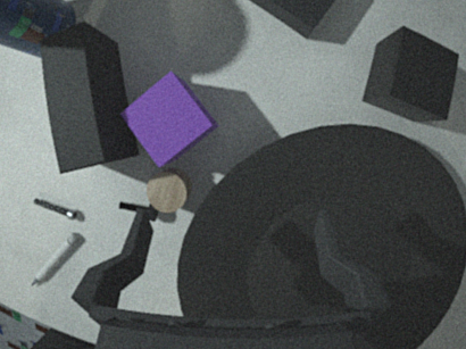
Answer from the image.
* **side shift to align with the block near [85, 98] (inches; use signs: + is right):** -3.4
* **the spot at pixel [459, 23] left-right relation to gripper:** right
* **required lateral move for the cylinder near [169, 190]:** left
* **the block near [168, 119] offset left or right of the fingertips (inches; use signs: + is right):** -1.5
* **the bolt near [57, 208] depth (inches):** 8.4
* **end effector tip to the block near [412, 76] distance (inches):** 5.3
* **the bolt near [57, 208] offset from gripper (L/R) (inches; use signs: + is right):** -5.8
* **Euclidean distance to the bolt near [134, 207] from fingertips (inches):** 3.8
